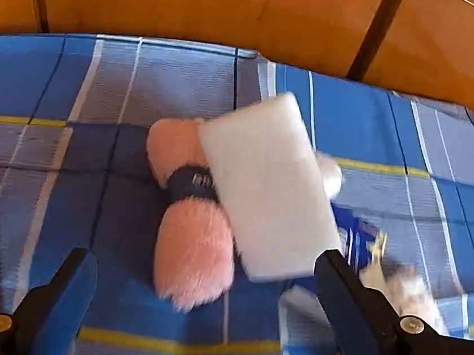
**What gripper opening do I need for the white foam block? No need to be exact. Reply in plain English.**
The white foam block: about 0.05 meters.

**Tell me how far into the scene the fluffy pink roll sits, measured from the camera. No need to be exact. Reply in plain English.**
That's 0.18 meters.

